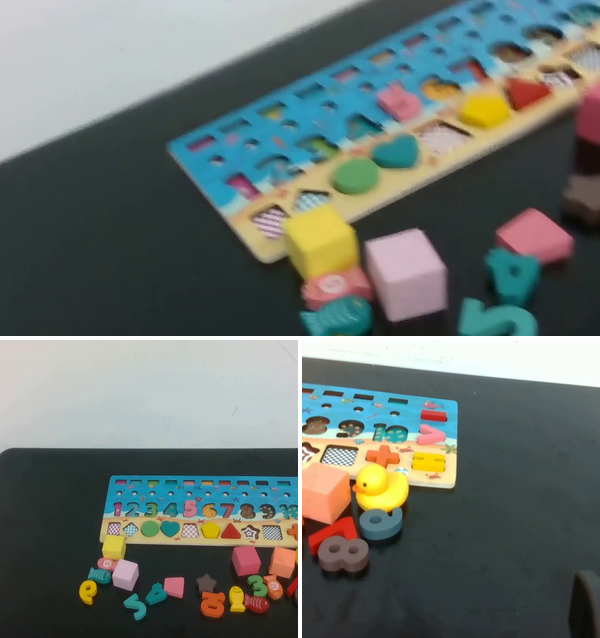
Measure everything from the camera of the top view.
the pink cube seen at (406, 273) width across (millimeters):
43
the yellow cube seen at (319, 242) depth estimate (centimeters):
41
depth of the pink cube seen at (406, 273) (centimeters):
37
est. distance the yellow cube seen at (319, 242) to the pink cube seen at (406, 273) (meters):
0.06
